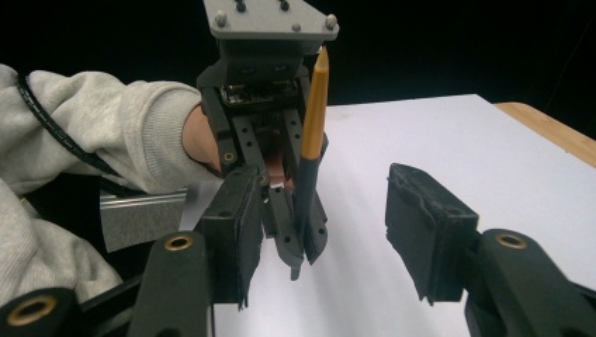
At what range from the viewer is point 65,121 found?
31.3cm

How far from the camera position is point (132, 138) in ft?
0.92

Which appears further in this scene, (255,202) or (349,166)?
(349,166)

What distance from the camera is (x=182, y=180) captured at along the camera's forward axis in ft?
1.00

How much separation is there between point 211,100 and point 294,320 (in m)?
0.17

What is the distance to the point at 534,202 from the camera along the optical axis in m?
0.33

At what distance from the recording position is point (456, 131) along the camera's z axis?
18.00 inches

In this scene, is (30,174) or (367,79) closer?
(30,174)

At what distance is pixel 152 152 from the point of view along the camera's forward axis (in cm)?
28.4

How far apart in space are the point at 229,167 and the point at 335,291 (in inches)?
5.83

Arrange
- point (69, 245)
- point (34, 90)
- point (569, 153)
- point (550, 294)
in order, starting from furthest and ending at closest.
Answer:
1. point (569, 153)
2. point (34, 90)
3. point (69, 245)
4. point (550, 294)

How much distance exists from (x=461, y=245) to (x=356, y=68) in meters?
1.10

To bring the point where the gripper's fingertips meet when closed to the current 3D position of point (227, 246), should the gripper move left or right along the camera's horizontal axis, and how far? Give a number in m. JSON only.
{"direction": "left", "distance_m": 0.025}

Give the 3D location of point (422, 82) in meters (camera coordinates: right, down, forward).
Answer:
(0.487, -0.337, 1.189)

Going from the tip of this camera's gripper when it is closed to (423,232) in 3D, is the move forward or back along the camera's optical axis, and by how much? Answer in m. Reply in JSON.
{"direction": "back", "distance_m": 0.038}

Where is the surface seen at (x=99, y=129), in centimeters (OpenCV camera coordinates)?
(-19.6, -3.8, 30.1)

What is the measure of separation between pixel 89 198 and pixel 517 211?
1.724ft

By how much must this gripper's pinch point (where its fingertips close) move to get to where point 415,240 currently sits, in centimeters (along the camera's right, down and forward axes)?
(2.2, 1.2, -3.3)

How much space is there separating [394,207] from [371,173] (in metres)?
0.29

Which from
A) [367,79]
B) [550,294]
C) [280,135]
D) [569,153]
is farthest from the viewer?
[367,79]

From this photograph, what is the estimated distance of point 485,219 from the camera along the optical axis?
313 millimetres

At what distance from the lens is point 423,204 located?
7.5 centimetres

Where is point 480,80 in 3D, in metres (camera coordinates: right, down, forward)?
(0.752, -0.362, 1.252)

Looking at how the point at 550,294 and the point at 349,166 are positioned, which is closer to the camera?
the point at 550,294

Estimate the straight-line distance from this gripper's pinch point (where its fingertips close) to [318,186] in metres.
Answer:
0.25

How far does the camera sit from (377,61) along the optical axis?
1.09 m

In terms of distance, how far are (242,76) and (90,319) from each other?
5.86 inches
